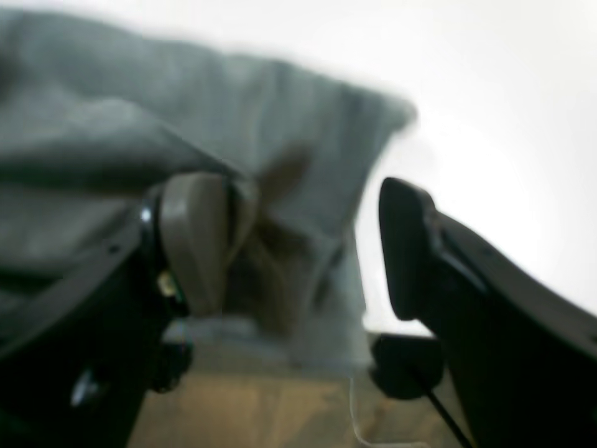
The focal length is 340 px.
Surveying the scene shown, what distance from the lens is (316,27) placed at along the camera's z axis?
13.8 centimetres

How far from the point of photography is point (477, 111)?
0.491ft

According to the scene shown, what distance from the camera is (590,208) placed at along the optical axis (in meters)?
0.160

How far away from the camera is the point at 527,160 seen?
0.154m

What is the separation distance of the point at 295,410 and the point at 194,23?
0.909 m

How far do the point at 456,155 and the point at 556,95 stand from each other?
0.053 meters

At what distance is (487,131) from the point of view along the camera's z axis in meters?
0.151

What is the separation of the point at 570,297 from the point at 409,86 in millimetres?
131

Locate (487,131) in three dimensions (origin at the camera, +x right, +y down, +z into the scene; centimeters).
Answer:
(8.5, -4.1, 15.1)

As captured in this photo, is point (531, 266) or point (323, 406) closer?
point (531, 266)

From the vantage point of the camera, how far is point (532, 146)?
0.504 feet

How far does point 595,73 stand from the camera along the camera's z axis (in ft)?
0.493

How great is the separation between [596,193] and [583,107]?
1.60 inches

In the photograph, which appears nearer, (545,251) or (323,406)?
(545,251)

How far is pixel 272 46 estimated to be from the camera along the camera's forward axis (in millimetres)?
138

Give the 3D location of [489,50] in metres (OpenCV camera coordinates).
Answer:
(0.083, -0.075, 0.146)

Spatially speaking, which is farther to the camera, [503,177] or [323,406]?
[323,406]

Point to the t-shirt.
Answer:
(91, 124)
